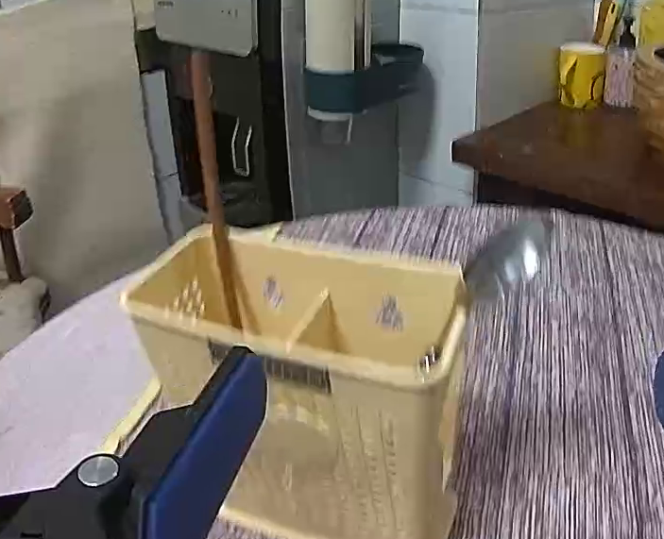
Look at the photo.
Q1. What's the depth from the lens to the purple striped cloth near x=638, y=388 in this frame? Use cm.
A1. 36.1 centimetres

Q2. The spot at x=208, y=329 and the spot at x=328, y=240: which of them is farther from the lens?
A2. the spot at x=328, y=240

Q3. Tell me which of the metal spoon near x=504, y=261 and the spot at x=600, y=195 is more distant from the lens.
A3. the spot at x=600, y=195

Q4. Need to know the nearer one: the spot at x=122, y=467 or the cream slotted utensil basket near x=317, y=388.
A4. the spot at x=122, y=467

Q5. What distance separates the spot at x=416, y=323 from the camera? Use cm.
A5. 25.9 centimetres

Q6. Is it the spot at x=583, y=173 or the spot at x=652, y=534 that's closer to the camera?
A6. the spot at x=652, y=534

